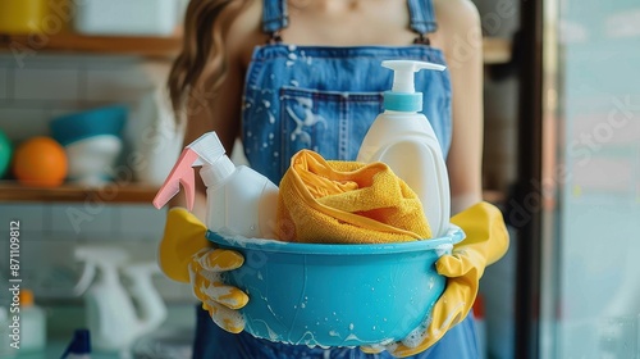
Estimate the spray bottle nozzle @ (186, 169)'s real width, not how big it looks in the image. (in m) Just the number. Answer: 0.03
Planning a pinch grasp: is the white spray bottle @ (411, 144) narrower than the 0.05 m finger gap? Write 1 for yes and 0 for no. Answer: 0
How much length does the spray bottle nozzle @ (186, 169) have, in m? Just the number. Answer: 0.11
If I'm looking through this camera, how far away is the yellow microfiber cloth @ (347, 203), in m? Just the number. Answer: 1.45
